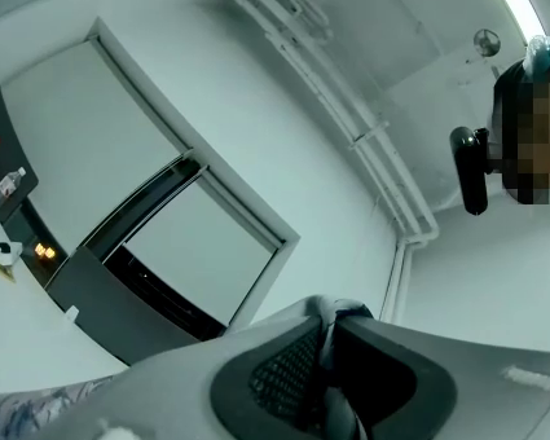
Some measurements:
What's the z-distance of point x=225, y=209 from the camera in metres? 1.20 m
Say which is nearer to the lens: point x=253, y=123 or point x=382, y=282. point x=253, y=123
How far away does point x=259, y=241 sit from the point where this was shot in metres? 1.26 m
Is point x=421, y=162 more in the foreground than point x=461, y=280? no
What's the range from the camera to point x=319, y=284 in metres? 1.17 m
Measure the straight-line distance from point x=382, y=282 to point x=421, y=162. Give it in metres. 1.55 m
